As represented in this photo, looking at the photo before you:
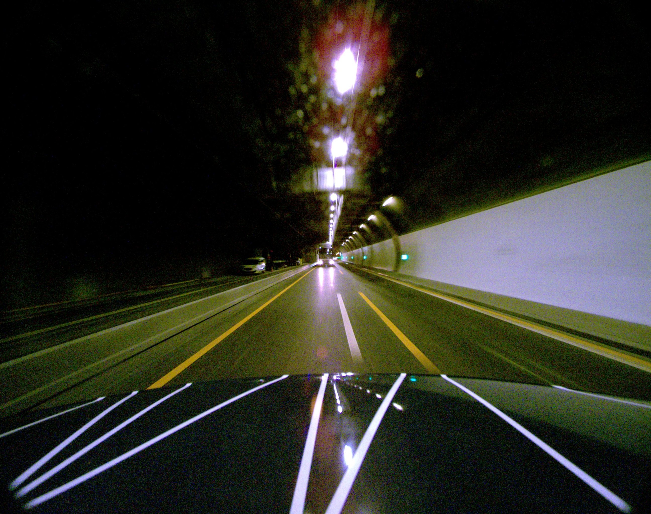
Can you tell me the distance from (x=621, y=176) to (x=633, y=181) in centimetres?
21

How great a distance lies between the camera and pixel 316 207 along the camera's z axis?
29.3 metres

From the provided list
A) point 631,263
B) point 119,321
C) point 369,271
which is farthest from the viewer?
point 369,271

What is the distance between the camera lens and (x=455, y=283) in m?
10.4

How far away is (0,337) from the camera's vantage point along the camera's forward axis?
552 centimetres

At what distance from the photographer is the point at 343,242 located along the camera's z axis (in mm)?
58618

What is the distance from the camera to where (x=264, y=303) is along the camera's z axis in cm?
861

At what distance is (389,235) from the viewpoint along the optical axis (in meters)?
21.0

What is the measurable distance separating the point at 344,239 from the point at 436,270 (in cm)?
3731

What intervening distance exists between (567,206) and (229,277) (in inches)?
851

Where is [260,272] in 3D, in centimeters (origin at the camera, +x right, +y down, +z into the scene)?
(-689, 132, 2371)

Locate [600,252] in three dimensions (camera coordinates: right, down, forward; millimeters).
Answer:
(6034, -145, 5041)

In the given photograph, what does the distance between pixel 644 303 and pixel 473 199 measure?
5.28 m

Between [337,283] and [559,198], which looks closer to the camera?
[559,198]

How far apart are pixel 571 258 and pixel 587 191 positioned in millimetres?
1583

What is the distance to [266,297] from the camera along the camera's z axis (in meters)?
10.1

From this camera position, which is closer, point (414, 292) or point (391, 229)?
point (414, 292)

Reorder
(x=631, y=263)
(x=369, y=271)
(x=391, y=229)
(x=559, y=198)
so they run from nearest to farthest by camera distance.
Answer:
(x=631, y=263), (x=559, y=198), (x=391, y=229), (x=369, y=271)

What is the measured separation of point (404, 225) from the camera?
16382 millimetres

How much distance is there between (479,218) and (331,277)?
1127 cm

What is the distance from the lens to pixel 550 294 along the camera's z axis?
602 centimetres

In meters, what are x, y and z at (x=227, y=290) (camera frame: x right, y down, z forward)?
(-5.49, 1.72, 12.66)

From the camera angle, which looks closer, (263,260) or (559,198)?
(559,198)
